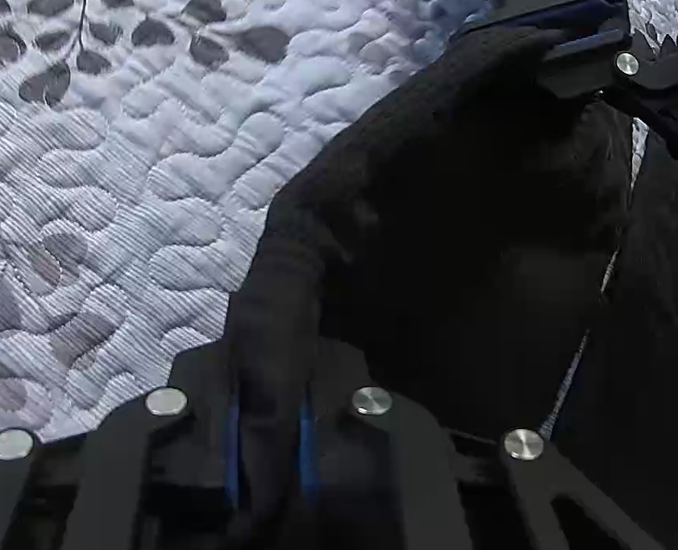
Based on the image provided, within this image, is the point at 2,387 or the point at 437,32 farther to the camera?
the point at 437,32

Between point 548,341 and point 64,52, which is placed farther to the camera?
point 548,341

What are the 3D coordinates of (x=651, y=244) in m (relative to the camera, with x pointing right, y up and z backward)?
(0.221, 0.011, -0.298)

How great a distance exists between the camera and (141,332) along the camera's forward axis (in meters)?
0.19

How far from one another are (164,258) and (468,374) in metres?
0.15

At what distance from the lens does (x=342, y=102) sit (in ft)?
0.80

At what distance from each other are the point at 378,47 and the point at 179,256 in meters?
0.17

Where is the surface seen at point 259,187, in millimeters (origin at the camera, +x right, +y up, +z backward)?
(-36, 40, -219)

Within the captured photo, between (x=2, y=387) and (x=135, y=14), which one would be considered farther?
(x=135, y=14)

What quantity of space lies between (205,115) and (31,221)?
0.10m

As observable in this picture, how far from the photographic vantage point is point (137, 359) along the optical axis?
183mm

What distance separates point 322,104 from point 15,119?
15.3 cm

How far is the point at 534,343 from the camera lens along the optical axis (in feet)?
0.81

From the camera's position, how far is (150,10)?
221mm

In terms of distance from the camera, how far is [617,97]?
4.89 inches

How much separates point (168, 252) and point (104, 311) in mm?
37

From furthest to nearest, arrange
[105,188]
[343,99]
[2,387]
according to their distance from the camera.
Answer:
[343,99] > [105,188] > [2,387]

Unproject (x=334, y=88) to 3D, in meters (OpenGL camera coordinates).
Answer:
(-0.001, 0.097, -0.246)

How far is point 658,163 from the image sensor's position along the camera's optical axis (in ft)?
1.05

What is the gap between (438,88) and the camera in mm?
139

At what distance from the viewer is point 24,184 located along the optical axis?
180 mm

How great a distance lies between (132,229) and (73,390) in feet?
0.24

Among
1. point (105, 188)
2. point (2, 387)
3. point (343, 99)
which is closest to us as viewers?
point (2, 387)
